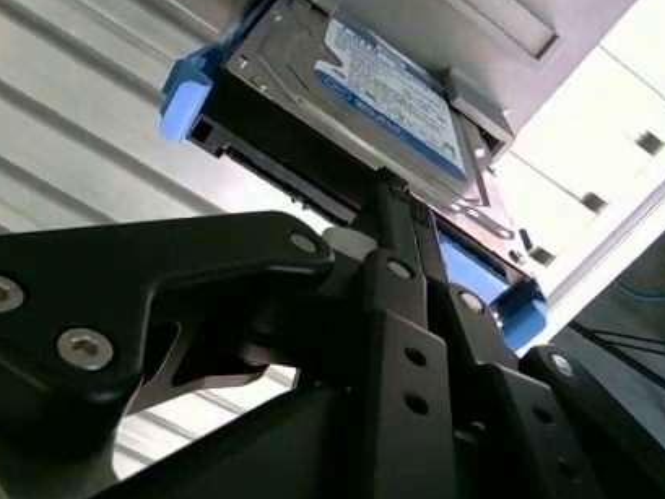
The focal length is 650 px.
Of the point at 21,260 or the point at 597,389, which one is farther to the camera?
the point at 597,389

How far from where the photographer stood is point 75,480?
71mm

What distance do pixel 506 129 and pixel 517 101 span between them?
3.3cm

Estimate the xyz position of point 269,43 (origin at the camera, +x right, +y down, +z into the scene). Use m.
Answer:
(-0.018, -0.059, 0.185)

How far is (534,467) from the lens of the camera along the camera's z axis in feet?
0.256

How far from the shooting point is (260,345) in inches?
4.33

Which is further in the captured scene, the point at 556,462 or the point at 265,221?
the point at 265,221

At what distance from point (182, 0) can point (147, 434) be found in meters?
0.282

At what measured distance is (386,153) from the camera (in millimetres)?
175

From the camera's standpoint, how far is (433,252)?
0.455 ft

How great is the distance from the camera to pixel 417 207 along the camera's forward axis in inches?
6.23

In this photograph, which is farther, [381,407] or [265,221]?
[265,221]

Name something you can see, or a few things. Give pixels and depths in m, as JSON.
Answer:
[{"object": "disk", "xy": [389, 85], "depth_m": 0.232}]

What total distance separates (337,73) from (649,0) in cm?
17.2

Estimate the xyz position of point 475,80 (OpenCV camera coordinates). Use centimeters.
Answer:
(6.6, -7.8, 29.8)

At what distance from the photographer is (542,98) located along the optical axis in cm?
30.1

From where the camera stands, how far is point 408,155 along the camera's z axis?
185 millimetres

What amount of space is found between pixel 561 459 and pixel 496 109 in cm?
24.2
